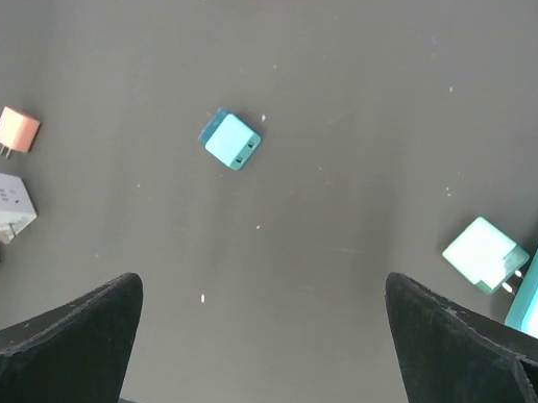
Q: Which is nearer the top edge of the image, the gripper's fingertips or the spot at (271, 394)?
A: the gripper's fingertips
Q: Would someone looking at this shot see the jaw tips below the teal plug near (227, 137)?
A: yes
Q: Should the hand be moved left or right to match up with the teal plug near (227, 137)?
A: left
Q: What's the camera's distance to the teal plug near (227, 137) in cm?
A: approximately 38.0 cm
